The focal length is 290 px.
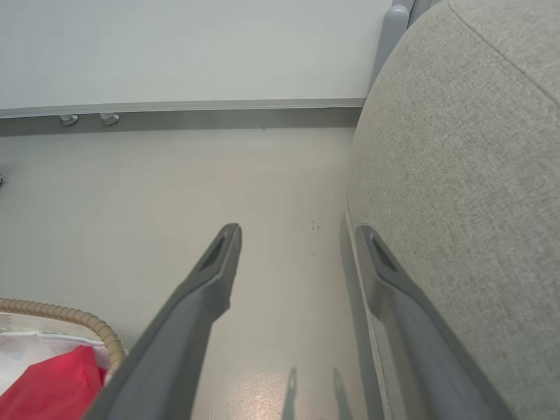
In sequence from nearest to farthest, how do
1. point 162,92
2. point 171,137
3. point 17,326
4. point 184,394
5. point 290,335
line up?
1. point 184,394
2. point 17,326
3. point 290,335
4. point 162,92
5. point 171,137

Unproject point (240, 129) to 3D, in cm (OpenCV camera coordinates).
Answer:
(-8.6, -17.5, 62.2)

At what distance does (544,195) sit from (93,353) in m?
0.36

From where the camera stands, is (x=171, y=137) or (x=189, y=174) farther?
(x=171, y=137)

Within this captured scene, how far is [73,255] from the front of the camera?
0.45m

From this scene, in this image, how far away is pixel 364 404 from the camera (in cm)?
32.2

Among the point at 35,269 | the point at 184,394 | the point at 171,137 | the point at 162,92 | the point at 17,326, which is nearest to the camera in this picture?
the point at 184,394

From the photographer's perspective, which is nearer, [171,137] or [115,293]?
[115,293]

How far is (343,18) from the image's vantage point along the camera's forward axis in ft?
1.46

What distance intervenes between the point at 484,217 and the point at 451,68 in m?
0.10

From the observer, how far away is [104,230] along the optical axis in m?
0.47

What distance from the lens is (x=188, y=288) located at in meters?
0.08

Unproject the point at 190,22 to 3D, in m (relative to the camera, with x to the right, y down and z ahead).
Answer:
(-0.141, -0.295, 0.447)

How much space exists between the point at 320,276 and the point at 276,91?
0.35 m

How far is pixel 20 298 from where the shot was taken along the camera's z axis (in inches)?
16.14

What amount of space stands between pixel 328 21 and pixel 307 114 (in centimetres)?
21.7

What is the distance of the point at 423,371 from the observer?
59 mm

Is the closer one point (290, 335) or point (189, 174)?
point (290, 335)

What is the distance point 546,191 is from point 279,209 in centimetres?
39.7

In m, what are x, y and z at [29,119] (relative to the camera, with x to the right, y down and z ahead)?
(-0.593, -0.215, 0.673)

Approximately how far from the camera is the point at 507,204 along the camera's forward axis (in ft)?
0.39

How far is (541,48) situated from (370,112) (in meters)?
0.14

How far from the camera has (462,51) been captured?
167mm
